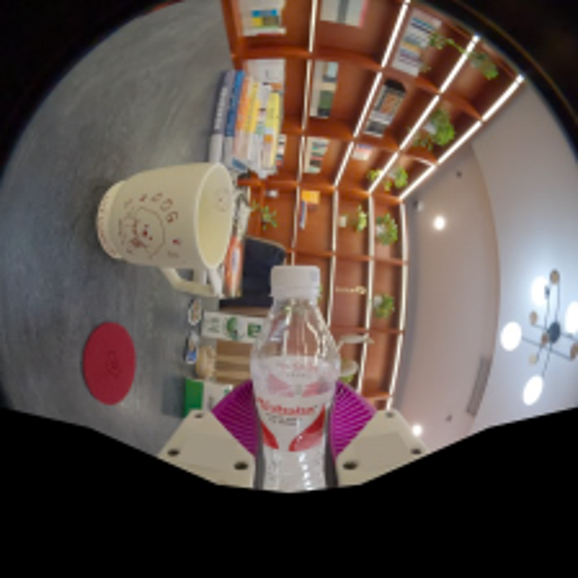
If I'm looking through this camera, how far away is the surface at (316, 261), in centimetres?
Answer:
That's 240.5 cm.
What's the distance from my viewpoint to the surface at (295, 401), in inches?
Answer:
Approximately 4.1 in.
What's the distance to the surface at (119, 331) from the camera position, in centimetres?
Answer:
Approximately 18.0 cm.
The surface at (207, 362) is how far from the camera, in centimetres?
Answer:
Approximately 42.1 cm.
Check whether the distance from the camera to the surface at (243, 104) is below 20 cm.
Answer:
No
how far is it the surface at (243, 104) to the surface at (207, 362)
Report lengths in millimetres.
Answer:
Roughly 532 mm in a straight line.
